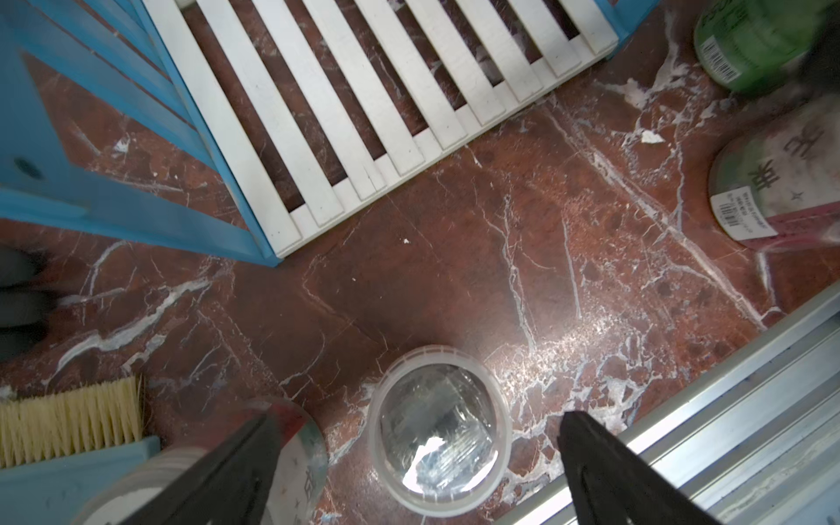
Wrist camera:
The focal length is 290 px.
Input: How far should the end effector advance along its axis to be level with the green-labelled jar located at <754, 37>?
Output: 169mm in the pointing direction.
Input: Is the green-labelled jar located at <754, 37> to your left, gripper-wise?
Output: No
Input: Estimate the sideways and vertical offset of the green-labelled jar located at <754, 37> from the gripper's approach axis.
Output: It's 218mm right and 123mm up in the gripper's frame.
